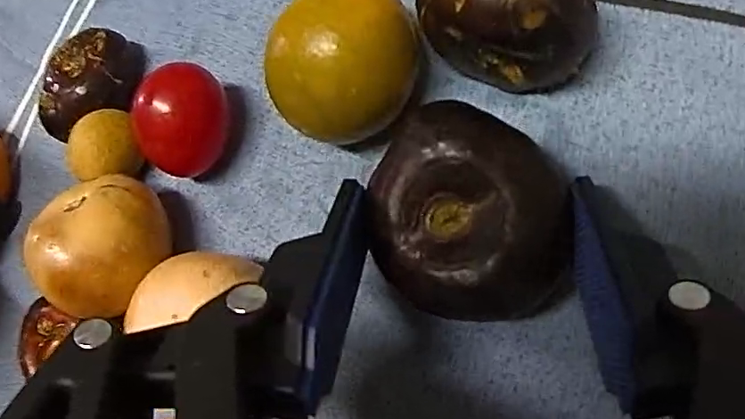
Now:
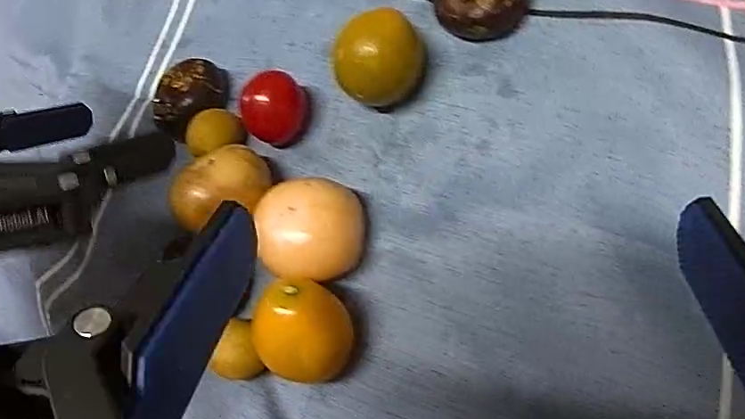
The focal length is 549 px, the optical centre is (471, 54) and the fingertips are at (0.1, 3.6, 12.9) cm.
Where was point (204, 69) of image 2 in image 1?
[105, 45]
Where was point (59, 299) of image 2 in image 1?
out of view
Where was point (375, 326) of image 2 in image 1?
out of view
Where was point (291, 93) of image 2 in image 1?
[210, 99]
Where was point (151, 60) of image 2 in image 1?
[63, 21]
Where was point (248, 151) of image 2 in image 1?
[133, 192]
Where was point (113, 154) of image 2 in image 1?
out of view
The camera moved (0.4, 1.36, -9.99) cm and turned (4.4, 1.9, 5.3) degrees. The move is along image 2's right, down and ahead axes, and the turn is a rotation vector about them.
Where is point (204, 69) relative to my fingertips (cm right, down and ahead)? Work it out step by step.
In image 1: (105, 45)
Lens distortion: too large to triangulate
Estimated depth ~ 25.4 cm
Right of the camera ~ -13.5 cm
Down from the camera ~ 0.7 cm
From the fingertips = (right, down, depth) - fingertips = (-13.5, 0.7, 25.4) - (0.1, 3.6, 12.9) = (-13.6, -2.9, 12.5) cm
Would closing now pinch that exact spot? no
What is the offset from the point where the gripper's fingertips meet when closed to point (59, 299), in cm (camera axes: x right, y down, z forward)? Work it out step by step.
In image 1: out of view, so can't triangulate
Estimated depth ~ 21.0 cm
Right of the camera ~ -22.1 cm
Down from the camera ~ 13.2 cm
From the fingertips = (right, down, depth) - fingertips = (-22.1, 13.2, 21.0) - (0.1, 3.6, 12.9) = (-22.2, 9.6, 8.1) cm
Would closing now pinch that exact spot? no
